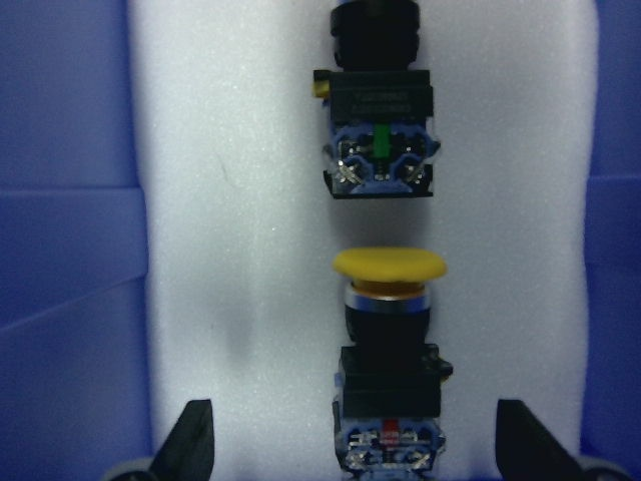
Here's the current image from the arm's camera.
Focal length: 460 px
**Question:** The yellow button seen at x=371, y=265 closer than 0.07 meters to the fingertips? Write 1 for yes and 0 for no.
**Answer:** 1

